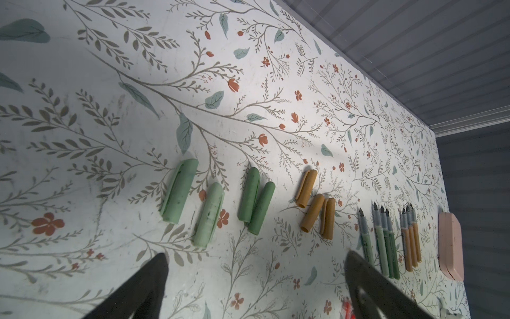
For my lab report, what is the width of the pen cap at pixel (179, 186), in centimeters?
1.9 centimeters

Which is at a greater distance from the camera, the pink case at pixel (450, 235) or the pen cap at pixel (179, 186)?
The pink case

